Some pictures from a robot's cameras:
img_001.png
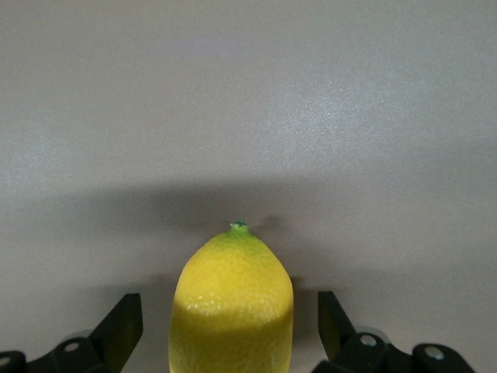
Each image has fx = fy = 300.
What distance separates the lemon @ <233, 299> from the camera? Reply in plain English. 4.9 in or so.
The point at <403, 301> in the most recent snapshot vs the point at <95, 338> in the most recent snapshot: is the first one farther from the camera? yes
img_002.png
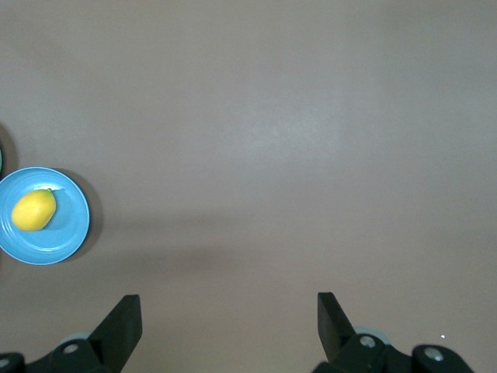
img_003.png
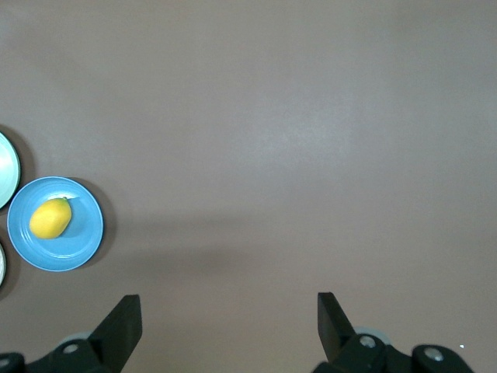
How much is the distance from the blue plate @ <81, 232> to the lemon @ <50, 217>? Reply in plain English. Best guess: 2.7 in.
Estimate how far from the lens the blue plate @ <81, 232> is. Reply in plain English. 24.4 in.
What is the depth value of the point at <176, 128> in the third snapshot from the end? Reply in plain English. Around 6.4 in.
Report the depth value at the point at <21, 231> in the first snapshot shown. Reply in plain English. 6.9 in, roughly.
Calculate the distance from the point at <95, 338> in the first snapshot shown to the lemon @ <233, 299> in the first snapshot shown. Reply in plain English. 2.1 in
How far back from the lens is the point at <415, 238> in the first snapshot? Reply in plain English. About 6.3 in from the camera.
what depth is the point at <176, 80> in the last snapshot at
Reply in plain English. Roughly 24.0 in from the viewpoint.
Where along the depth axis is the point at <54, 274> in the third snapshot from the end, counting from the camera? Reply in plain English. I'd estimate 6.9 in.
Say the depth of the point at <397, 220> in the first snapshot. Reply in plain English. It's roughly 6.3 in from the lens.
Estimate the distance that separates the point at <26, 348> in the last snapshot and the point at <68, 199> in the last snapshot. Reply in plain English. Close to 13.7 in.
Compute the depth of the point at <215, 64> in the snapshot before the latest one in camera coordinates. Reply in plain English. About 23.7 in.
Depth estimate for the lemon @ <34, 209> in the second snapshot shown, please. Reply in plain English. Somewhere near 21.9 in.
